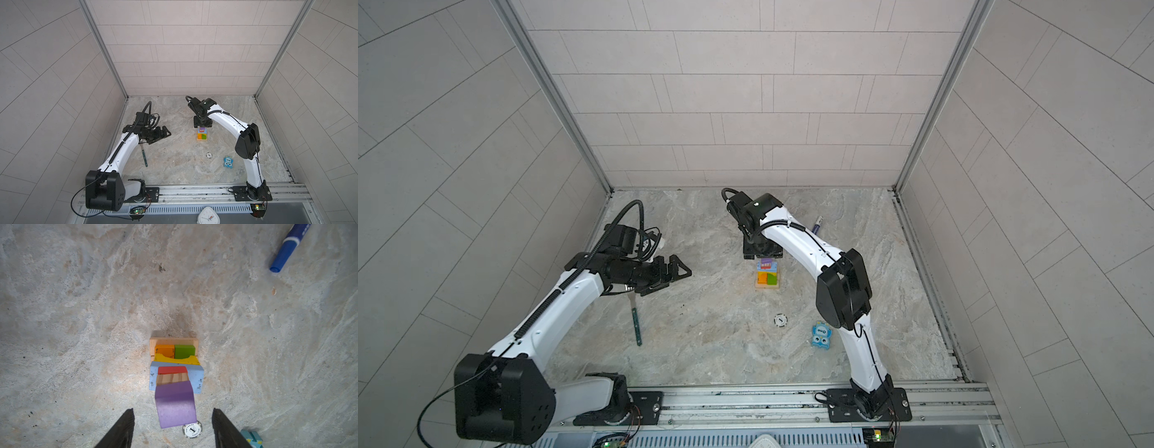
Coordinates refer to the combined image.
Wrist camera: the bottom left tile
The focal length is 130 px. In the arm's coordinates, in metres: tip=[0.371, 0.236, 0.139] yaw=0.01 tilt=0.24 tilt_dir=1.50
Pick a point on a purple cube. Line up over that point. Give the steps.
Purple cube: pixel (175, 404)
Going straight down, the gripper lands at: (170, 412)
Offset right in the picture: about 0.004 m
Offset up in the picture: about 0.007 m
Picture right, in the arm's axes = (cos(yaw), sin(yaw)) = (cos(0.01), sin(0.01)) = (1.000, 0.010)
Picture up, in the arm's axes = (-sin(yaw), cos(yaw)) = (-0.010, 1.000)
Move = offset right * picture right + offset up * picture up = 0.004 * (1.000, 0.010) + 0.007 * (-0.010, 1.000) = (0.004, 0.007) m
Goal = tip + move = (0.371, 0.236) + (0.004, 0.007) = (0.375, 0.243) m
Distance to move = sqrt(0.004^2 + 0.007^2) = 0.008 m
Already lined up (within 0.02 m)? 0.008 < 0.02, so yes
